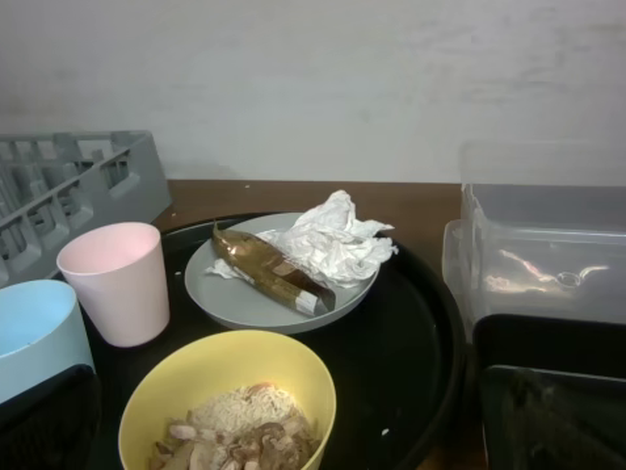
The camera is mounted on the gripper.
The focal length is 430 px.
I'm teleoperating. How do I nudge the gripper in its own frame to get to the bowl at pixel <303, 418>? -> Right 2 mm, down 151 mm and forward 128 mm
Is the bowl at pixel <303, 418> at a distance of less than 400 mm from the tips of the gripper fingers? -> Yes
